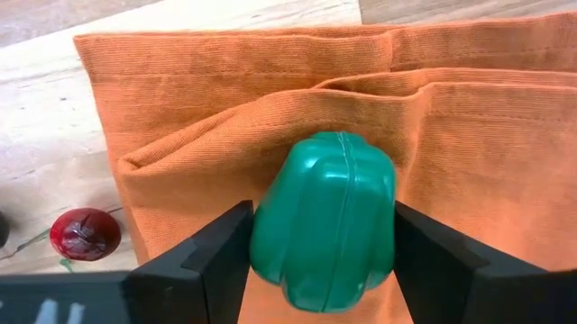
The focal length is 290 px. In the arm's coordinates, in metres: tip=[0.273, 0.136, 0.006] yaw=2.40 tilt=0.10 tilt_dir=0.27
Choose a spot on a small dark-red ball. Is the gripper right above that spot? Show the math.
Small dark-red ball: pixel (85, 233)
Spot straight below the gripper: (322, 211)
Gap right in the image ≈ -0.092 m
Gap up in the image ≈ -0.011 m
Image right, in the arm's axes = (cos(yaw), sin(yaw)) = (cos(2.40), sin(2.40)) = (-0.737, 0.675)
Image up, in the arm's axes = (-sin(yaw), cos(yaw)) = (-0.675, -0.737)
Move = gap right × image right + gap up × image up = -0.092 × (-0.737, 0.675) + (-0.011) × (-0.675, -0.737) = (0.075, -0.054) m
New position = tip + move = (0.273, 0.136) + (0.075, -0.054) = (0.348, 0.082) m
Length of the move = √(0.075² + (-0.054)²) = 0.092 m
Lined up (within 0.02 m)? 0.092 ≥ 0.02, so no
